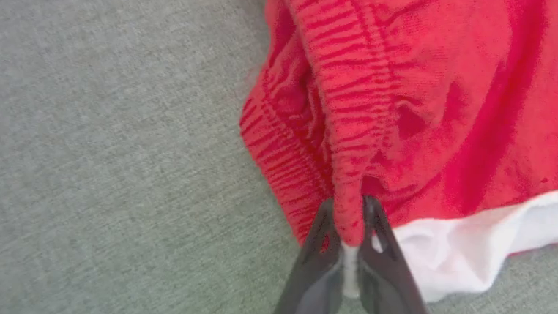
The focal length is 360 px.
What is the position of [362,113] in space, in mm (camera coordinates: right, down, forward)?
(24, -13, 99)

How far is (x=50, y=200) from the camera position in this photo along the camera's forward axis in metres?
0.133

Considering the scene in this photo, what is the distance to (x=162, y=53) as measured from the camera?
0.144 meters

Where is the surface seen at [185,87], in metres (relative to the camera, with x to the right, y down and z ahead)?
(-0.033, -0.026, 0.140)

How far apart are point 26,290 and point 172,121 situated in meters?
0.073

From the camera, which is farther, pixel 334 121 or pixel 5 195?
pixel 5 195

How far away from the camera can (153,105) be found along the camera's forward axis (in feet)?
0.456

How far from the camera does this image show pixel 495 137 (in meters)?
0.119

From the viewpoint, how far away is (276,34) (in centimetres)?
12.8

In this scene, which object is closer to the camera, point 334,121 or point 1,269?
point 334,121

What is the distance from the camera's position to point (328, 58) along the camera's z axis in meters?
0.101

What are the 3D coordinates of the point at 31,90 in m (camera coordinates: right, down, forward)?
(-0.088, -0.024, 0.144)

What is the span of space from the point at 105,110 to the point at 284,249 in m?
0.081

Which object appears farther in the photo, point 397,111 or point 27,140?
point 27,140

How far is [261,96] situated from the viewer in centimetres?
12.3

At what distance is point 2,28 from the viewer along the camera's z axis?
0.152 m

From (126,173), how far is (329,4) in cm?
8.8

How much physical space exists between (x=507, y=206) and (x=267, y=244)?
83 millimetres

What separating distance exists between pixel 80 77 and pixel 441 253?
0.141 m

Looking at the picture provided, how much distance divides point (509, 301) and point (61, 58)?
0.189m

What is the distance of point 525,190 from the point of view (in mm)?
112
